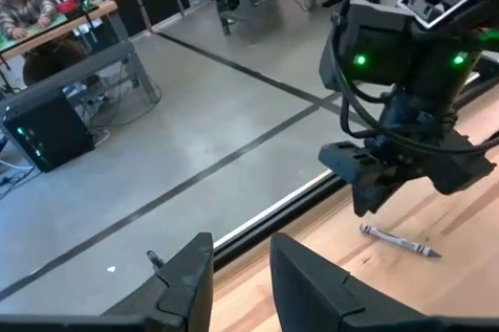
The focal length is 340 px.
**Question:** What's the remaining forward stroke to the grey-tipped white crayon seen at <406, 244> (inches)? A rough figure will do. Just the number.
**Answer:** 10

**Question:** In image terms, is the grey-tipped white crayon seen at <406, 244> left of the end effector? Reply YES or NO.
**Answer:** NO

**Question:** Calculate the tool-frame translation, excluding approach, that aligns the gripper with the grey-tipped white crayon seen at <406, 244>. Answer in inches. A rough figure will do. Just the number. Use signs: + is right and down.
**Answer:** 8, 5

